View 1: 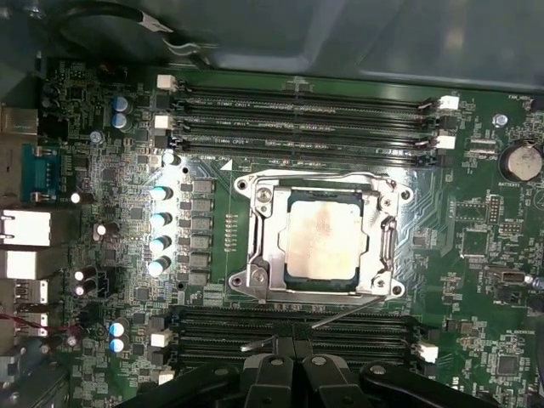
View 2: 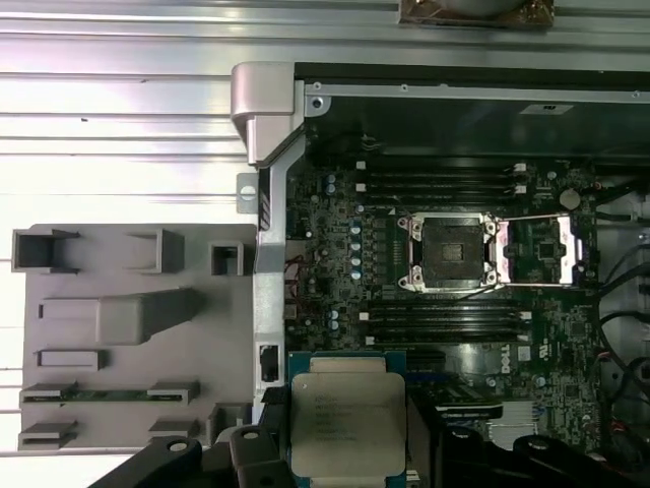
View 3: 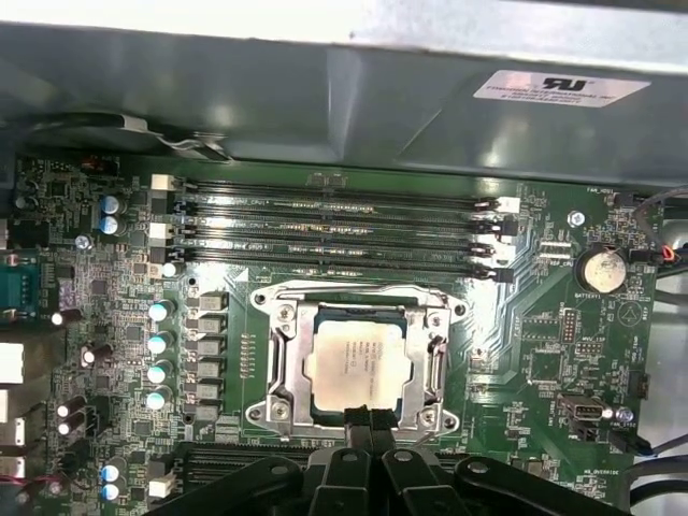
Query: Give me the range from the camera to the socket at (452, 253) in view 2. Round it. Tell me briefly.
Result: About 38 centimeters from the camera.
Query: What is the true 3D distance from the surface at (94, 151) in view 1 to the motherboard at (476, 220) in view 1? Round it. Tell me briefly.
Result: roughly 23 centimeters
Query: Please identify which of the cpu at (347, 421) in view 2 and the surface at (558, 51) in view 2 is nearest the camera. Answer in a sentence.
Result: The cpu at (347, 421) in view 2 is closer to the camera.
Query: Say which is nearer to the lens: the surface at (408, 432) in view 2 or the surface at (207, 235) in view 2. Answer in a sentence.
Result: The surface at (408, 432) in view 2 is closer to the camera.
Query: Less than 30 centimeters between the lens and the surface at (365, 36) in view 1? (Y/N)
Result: Y
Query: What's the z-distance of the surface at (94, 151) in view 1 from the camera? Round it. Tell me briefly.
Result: Close to 19 centimeters.
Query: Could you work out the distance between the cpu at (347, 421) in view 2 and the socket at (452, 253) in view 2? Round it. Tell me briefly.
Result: Close to 26 centimeters.
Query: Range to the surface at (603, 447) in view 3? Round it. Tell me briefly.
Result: Roughly 21 centimeters from the viewpoint.
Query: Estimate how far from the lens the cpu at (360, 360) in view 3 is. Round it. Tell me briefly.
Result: Around 20 centimeters.
